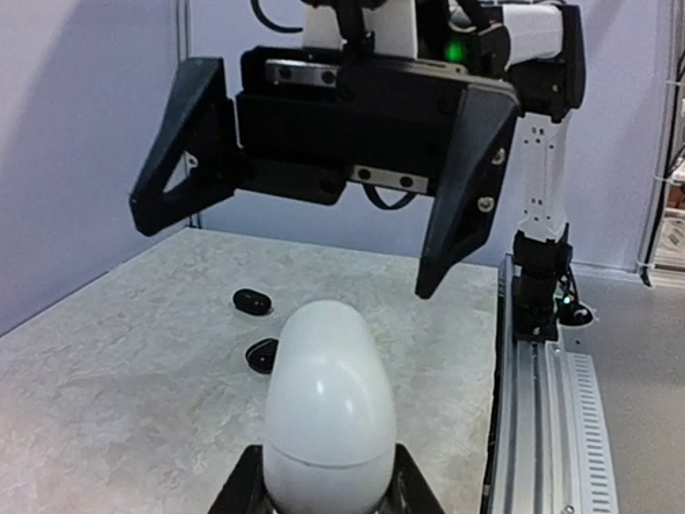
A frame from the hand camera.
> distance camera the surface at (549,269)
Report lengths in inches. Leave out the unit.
24.8
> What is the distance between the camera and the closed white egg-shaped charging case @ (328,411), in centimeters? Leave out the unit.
7.8
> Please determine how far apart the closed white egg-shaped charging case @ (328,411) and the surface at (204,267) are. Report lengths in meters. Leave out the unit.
0.812
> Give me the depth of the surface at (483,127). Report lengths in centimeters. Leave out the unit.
14.5
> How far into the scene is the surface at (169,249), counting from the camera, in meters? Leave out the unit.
0.922
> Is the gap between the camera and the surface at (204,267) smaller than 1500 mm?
Yes.
